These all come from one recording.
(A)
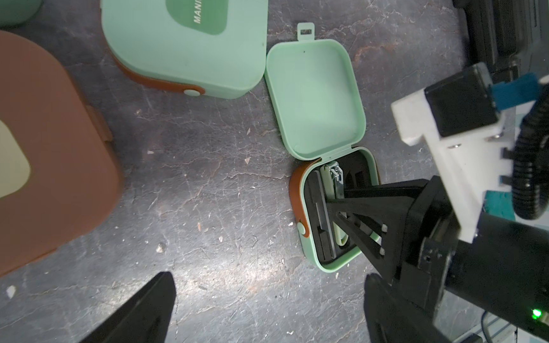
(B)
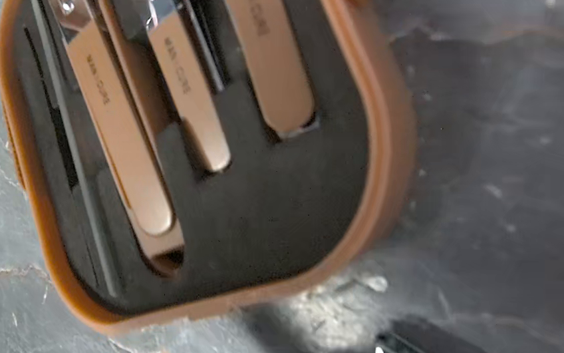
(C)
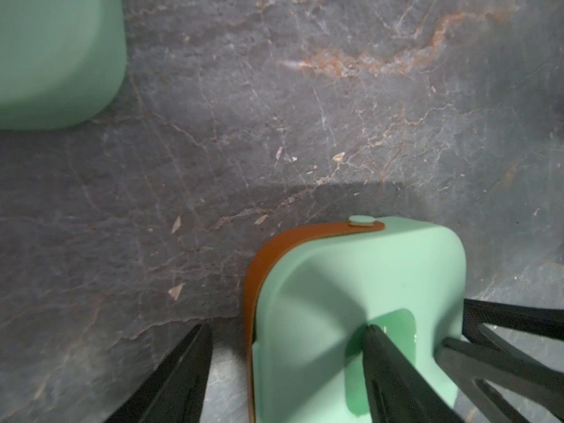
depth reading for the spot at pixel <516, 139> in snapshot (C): 0.17 m.
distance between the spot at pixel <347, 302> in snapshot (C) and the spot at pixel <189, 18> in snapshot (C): 0.11 m.
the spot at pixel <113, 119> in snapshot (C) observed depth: 0.08 m.
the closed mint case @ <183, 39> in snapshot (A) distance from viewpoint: 0.14 m.
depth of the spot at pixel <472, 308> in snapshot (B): 0.09 m.
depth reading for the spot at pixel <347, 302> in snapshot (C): 0.09 m.
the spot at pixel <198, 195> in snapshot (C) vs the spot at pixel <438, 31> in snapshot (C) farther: The spot at pixel <438, 31> in snapshot (C).
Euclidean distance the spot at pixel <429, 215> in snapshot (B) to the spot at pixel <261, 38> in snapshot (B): 0.05 m.
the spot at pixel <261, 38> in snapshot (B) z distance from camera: 0.09 m.
